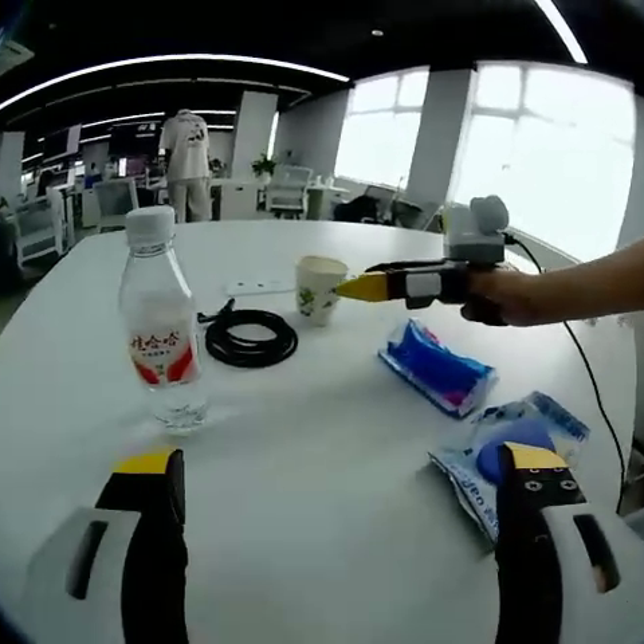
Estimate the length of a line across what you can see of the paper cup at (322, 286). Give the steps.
True size ≈ 9.7 cm
Edges: (322, 256), (322, 325)
Apparent size = 325 - 256 = 69 px
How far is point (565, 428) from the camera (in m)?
0.24
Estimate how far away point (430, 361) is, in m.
0.32
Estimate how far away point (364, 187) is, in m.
3.42
